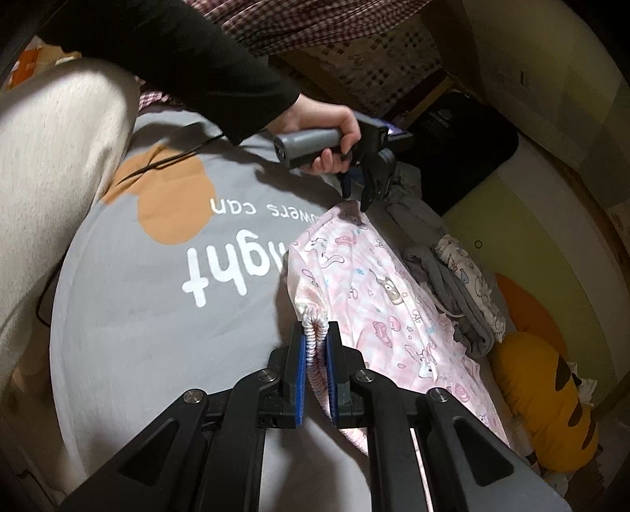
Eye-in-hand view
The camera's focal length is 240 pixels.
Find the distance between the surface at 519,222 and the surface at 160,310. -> ~1.297 metres.
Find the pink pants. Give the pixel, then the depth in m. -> 377,299, 0.243 metres
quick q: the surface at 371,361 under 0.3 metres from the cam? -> Yes.
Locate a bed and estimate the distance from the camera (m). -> 157,315, 0.105 metres
